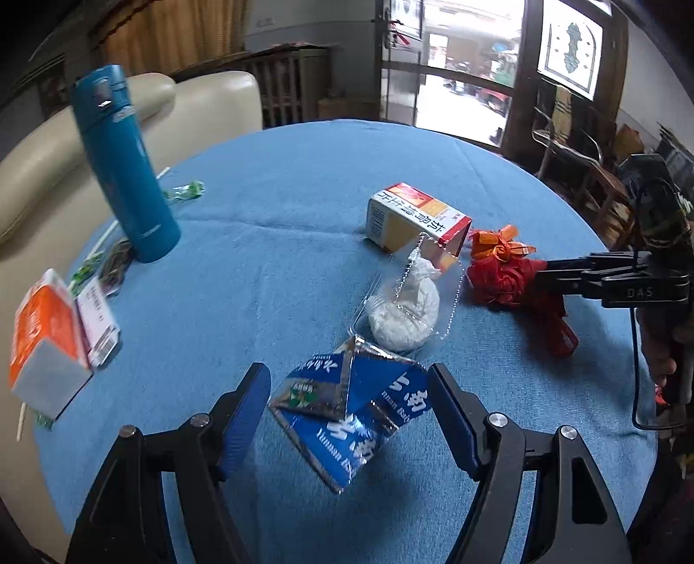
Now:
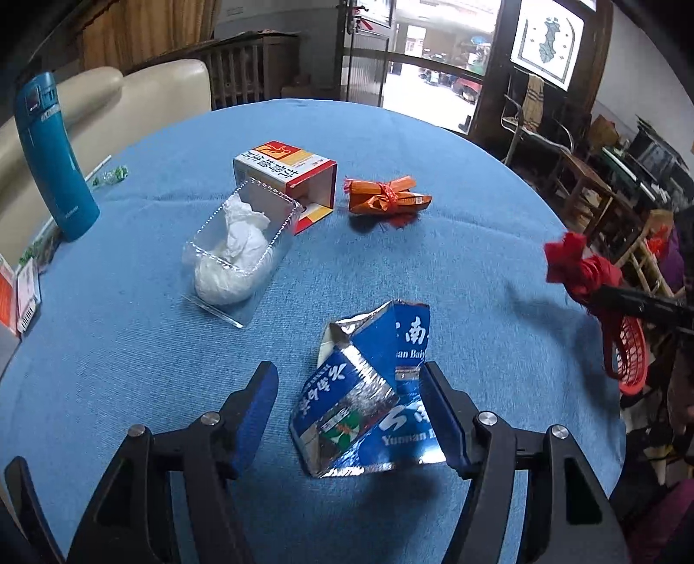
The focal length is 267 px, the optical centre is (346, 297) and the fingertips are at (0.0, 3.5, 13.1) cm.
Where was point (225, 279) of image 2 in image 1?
[414, 331]
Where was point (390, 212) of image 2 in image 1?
[506, 261]
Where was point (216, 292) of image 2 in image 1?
[405, 342]
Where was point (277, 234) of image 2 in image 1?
[457, 293]
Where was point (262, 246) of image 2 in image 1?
[438, 300]
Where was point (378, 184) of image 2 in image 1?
[495, 234]
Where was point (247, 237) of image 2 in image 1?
[433, 294]
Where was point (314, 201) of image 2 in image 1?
[449, 249]
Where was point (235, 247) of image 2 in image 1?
[427, 304]
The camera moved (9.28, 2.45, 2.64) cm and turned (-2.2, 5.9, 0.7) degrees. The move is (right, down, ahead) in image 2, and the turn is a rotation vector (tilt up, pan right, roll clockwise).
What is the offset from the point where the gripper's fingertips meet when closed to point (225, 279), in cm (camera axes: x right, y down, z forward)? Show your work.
In image 1: (414, 331)
Lens distortion: too large to triangulate
Depth ≈ 13.7 cm
Right of the camera ≈ -6.7 cm
Down from the camera ≈ -1.0 cm
From the fingertips = (right, down, depth) − fingertips = (-6.7, -1.0, 13.7) − (0.0, 3.5, 13.1) = (-6.7, -4.5, 0.6) cm
Would the fingertips close on that exact spot? no
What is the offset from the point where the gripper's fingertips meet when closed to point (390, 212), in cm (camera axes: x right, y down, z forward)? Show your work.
In image 1: (506, 261)
Lens distortion: too large to triangulate
Depth ≈ 21.4 cm
Right of the camera ≈ 3.7 cm
Down from the camera ≈ -7.2 cm
From the fingertips = (right, down, depth) − fingertips = (3.7, -7.2, 21.4) − (0.0, 3.5, 13.1) = (3.7, -10.7, 8.3) cm
Would the fingertips close on that exact spot? no
